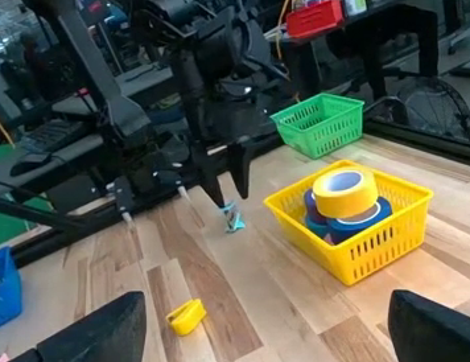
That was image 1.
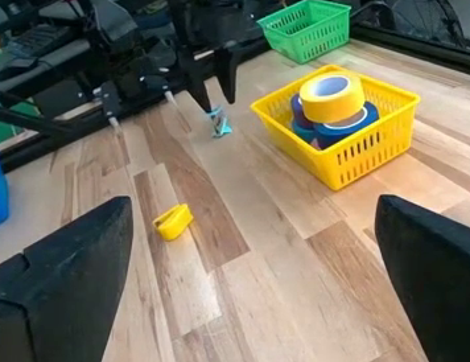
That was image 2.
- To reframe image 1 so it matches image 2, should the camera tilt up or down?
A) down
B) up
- A
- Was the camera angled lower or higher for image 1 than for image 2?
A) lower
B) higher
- B
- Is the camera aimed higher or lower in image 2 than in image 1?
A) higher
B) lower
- B
